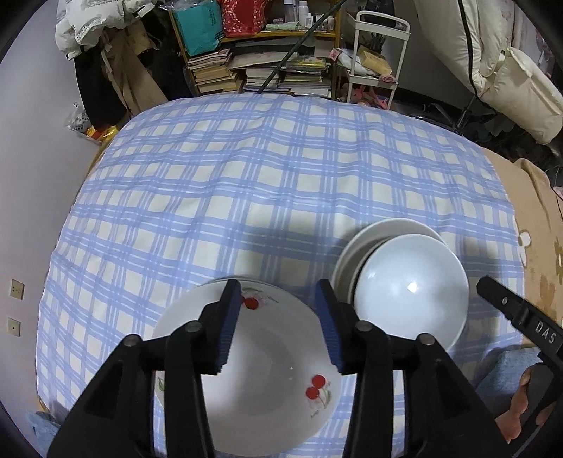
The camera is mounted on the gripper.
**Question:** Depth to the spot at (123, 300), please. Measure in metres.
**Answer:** Its depth is about 0.215m.

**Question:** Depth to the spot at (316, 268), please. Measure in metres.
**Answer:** Its depth is about 0.220m.

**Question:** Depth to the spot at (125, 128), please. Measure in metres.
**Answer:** Its depth is about 0.404m.

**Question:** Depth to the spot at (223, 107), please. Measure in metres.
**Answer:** Its depth is about 0.352m.

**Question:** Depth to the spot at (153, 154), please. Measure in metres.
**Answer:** Its depth is about 0.314m.

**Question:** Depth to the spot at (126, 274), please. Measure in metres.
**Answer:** Its depth is about 0.227m.

